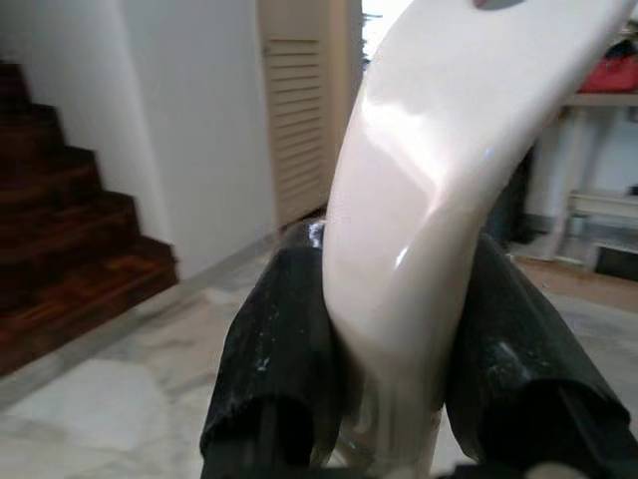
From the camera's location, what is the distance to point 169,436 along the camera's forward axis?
3.007 ft

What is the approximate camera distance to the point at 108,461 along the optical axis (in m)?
0.88

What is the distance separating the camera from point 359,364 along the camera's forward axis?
6.3 centimetres

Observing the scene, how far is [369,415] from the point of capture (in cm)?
6.8

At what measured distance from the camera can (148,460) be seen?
0.88 m

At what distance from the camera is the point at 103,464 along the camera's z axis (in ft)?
2.86

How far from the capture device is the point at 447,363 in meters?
0.07

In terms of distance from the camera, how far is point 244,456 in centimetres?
8.1

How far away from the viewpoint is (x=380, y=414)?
0.07m
